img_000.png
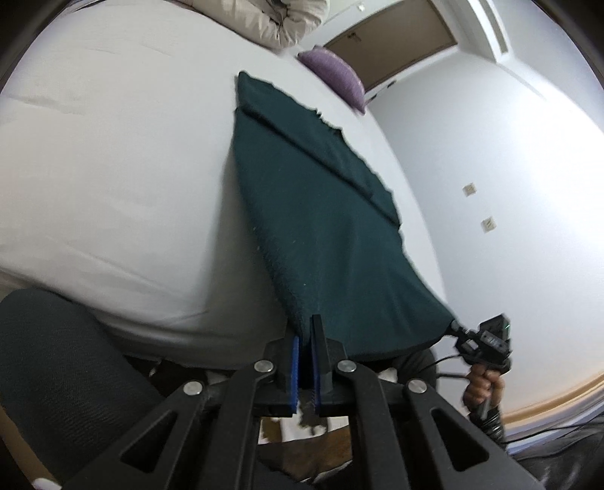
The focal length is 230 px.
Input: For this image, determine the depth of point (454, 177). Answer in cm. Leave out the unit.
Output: 145.9
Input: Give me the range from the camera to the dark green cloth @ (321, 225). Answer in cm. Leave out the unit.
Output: 29.4
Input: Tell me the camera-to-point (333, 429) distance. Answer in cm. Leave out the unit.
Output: 24.6
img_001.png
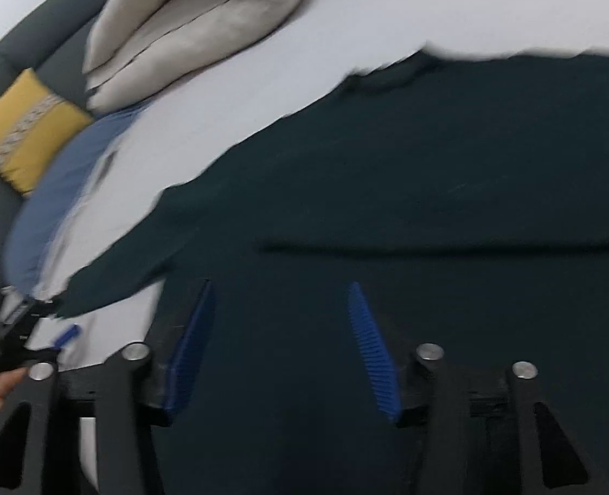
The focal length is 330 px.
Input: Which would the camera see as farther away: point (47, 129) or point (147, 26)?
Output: point (47, 129)
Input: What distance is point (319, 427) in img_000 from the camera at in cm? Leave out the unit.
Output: 23.6
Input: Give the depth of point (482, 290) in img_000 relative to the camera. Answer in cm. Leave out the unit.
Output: 117.9
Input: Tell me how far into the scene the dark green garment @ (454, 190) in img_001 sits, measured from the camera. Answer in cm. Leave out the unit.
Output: 21.2
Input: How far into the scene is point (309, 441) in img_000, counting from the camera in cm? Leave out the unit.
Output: 21.7
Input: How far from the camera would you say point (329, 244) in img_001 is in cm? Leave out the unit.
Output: 25.3
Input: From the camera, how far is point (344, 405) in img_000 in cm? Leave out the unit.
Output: 6.3
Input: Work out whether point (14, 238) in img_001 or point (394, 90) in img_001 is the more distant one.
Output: point (14, 238) in img_001
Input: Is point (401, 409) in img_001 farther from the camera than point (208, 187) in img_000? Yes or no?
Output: no
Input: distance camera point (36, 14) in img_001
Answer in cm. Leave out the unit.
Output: 86.0
